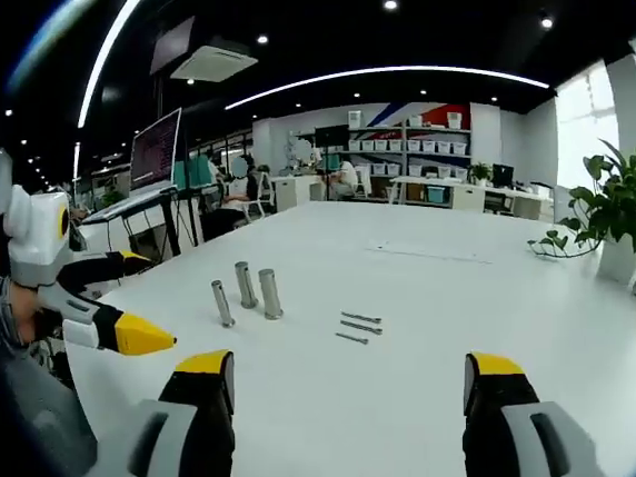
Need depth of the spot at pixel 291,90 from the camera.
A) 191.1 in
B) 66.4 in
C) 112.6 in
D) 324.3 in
A

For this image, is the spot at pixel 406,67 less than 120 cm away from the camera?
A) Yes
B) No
B

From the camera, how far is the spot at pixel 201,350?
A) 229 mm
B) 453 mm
A

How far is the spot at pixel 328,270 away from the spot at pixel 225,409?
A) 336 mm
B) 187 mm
A

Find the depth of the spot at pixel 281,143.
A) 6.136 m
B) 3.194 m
A

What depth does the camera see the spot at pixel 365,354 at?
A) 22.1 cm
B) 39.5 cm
A

